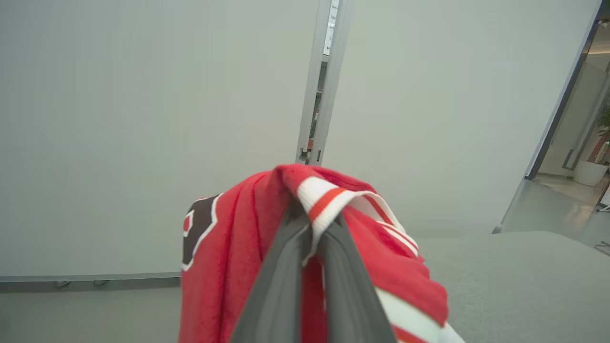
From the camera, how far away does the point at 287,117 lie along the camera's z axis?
635mm

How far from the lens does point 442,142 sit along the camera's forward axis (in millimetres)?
793

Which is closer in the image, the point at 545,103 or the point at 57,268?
the point at 57,268

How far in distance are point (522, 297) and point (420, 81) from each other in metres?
0.580

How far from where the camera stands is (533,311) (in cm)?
39.3

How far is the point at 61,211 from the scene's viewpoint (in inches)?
22.24

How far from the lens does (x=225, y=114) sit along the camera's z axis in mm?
588

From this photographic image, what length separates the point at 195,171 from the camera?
0.620 meters

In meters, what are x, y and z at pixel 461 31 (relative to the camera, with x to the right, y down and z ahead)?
(0.460, -0.410, 0.666)

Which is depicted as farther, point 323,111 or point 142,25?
point 323,111

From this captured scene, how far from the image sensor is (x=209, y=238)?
0.109 meters

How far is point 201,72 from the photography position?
0.535m

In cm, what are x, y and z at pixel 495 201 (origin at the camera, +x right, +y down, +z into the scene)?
(81.0, 13.1, 97.1)

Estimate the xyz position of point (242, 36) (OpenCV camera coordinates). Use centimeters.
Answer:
(-14.2, -30.8, 52.9)

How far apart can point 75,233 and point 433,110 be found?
109.2 cm

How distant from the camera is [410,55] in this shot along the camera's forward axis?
65.7 centimetres

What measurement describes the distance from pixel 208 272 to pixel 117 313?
768 mm

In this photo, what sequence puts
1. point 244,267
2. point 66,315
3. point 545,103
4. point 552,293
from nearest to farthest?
point 244,267
point 552,293
point 66,315
point 545,103

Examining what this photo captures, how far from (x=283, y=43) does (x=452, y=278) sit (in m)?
0.629

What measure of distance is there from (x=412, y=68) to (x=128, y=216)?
893 mm

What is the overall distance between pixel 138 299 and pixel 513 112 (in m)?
1.380

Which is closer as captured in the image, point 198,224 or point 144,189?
point 198,224

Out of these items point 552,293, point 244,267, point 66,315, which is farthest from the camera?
point 66,315
